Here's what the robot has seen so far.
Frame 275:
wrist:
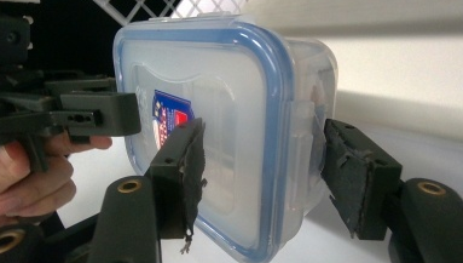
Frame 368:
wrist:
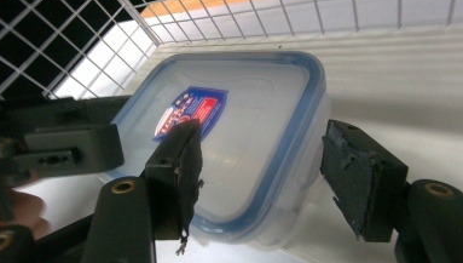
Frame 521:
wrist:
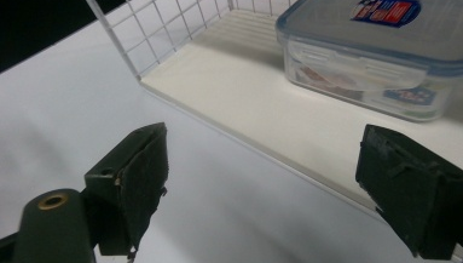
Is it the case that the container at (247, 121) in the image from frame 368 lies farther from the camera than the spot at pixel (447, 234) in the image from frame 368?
Yes.
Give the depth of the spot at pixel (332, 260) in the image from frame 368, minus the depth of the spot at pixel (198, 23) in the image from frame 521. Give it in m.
-0.228
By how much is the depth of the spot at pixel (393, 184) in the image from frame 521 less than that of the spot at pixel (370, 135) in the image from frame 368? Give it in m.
0.059
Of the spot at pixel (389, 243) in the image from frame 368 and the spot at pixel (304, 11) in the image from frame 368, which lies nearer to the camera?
spot at pixel (389, 243) in the image from frame 368
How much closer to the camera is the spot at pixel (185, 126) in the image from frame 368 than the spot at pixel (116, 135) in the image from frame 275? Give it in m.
0.055
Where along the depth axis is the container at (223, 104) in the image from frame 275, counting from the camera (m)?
0.088
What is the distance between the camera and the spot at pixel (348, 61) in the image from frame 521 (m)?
0.160
